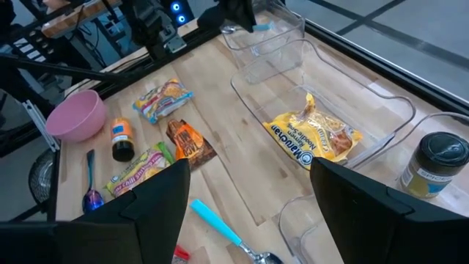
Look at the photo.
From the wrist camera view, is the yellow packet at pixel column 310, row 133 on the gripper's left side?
No.
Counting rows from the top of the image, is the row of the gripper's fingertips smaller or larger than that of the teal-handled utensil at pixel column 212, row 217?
Smaller.
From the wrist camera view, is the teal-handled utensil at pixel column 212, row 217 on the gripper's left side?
Yes.
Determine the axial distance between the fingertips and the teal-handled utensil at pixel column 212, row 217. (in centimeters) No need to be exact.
Approximately 22 centimeters.
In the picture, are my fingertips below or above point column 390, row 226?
Above.
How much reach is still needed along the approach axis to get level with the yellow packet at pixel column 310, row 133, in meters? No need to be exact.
Approximately 0.26 meters.
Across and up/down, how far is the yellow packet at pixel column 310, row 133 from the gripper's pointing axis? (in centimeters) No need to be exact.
Right 11 centimeters, down 8 centimeters.
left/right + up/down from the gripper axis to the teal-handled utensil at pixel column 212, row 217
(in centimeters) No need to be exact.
Left 4 centimeters, down 21 centimeters.
